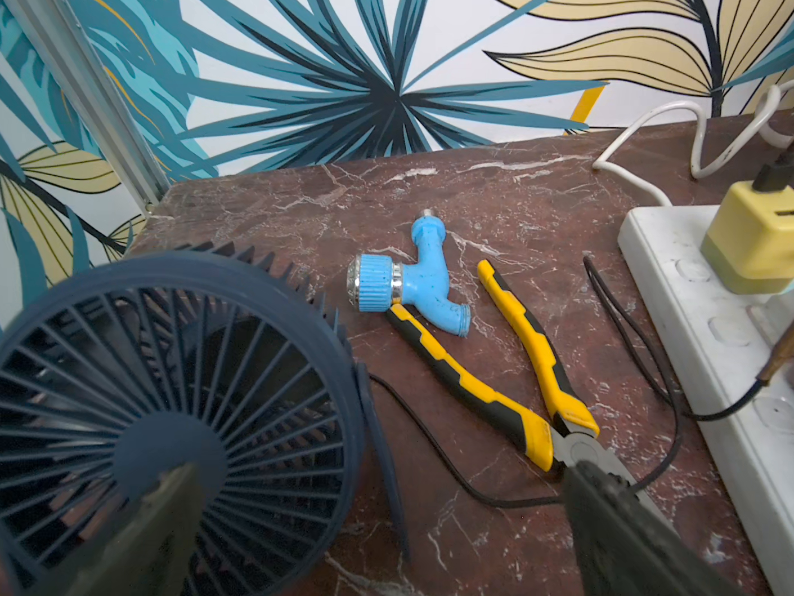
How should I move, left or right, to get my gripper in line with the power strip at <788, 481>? Right
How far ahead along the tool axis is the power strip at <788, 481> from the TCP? Approximately 3.8 centimeters
